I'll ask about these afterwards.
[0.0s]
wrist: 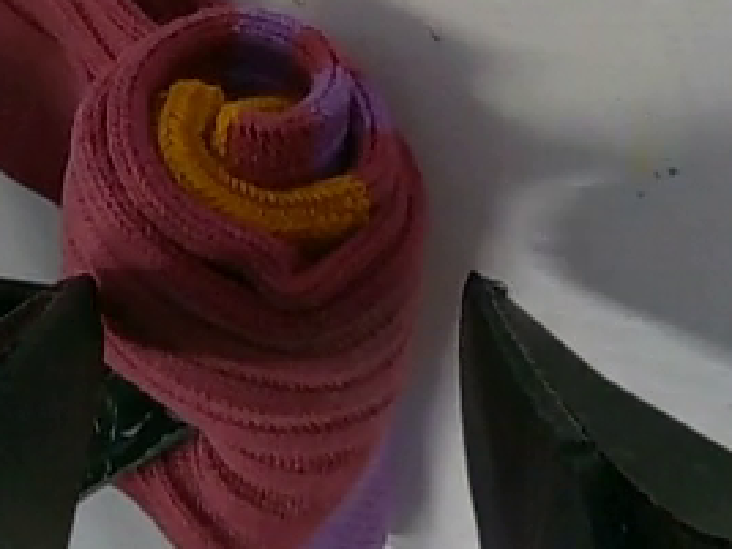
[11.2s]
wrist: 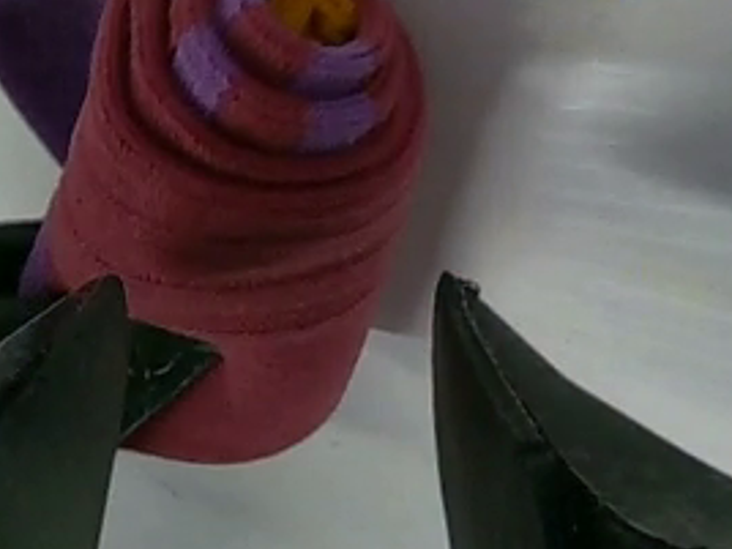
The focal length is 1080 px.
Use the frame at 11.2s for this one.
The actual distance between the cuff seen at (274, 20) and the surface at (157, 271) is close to 43 mm.
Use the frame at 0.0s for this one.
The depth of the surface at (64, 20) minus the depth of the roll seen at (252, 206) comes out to 33 mm.
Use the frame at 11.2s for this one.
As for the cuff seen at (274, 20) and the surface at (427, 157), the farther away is the surface at (427, 157).
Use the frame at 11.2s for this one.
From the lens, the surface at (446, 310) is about 135 mm away.
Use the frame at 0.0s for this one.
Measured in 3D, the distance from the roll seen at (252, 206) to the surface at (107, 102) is 25 mm.
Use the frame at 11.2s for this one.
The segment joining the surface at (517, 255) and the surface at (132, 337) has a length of 67 mm.
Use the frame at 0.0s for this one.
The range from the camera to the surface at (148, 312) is 149 mm.
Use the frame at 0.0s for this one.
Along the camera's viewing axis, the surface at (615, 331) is 156 mm out.
